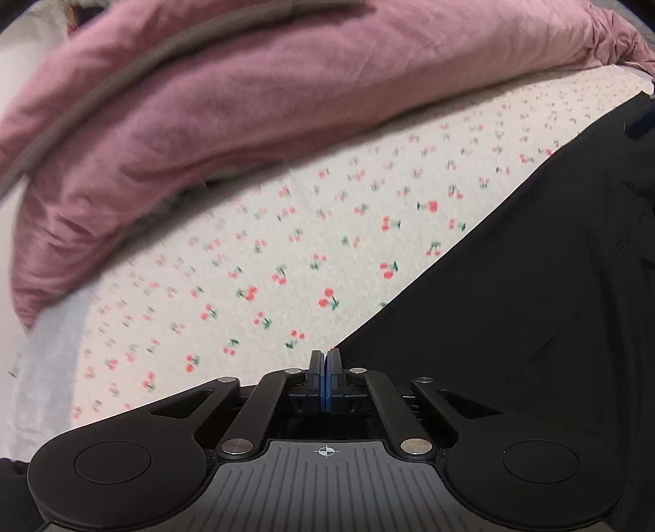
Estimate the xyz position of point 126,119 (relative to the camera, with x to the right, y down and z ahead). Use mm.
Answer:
(-232, -186, 256)

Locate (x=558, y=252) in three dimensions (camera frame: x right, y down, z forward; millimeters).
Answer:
(147, -19, 155)

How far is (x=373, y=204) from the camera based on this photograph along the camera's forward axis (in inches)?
9.47

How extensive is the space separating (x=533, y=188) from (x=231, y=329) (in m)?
0.252

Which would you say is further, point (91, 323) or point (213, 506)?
point (91, 323)

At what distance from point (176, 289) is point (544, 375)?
0.922 ft

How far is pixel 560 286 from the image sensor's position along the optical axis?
0.466ft

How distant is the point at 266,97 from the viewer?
27.1cm

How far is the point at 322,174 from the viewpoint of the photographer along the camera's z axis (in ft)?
0.960

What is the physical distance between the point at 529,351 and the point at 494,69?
402 mm

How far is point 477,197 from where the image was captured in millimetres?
211

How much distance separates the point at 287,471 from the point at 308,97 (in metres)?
0.324

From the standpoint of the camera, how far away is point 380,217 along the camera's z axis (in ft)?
0.748

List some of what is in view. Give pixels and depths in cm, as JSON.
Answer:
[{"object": "cherry-print sheet", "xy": [287, 246], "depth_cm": 23.9}]

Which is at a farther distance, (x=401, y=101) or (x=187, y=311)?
(x=401, y=101)

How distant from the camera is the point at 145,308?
25.1 centimetres

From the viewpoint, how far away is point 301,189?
287 mm

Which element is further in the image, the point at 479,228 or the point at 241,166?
the point at 241,166
